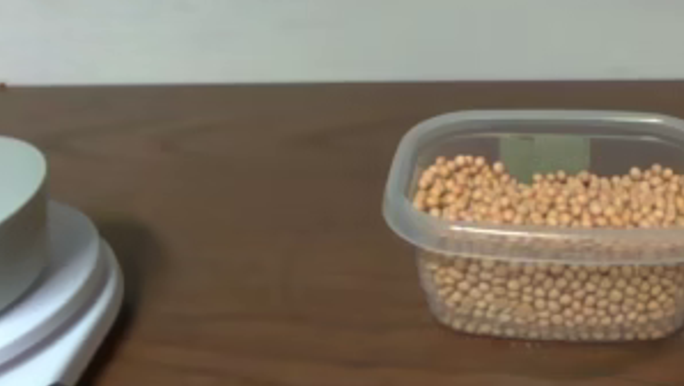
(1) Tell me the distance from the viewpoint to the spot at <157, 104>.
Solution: 63.3 centimeters.
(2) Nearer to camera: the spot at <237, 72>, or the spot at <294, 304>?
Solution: The spot at <294, 304>.
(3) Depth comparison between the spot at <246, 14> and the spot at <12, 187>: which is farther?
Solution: The spot at <246, 14>.
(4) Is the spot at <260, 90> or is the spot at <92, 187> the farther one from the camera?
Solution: The spot at <260, 90>.
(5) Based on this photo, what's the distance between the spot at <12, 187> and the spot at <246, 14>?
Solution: 28.0 centimeters.
